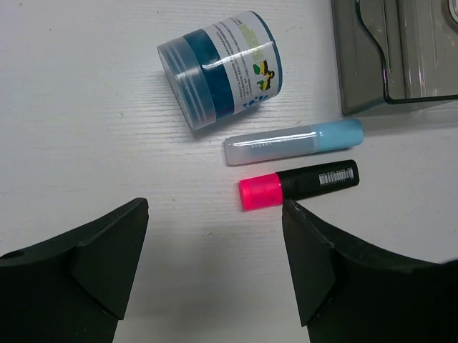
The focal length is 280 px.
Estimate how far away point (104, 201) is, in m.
0.230
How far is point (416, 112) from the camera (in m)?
0.261
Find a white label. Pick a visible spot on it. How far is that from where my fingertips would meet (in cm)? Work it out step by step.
Where the fingertips would meet: pixel (213, 205), depth: about 14.9 cm
White label: pixel (242, 42), depth: about 17.6 cm
Forward = object depth - fingertip depth = 17.6 - 14.9 = 2.7 cm
Right of the fingertips: about 1.7 cm
Down from the fingertips: about -10.0 cm
Total distance = sqrt(forward^2 + right^2 + down^2) = sqrt(2.7^2 + 1.7^2 + (-10.0)^2) = 10.5 cm
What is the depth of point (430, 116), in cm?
26.3
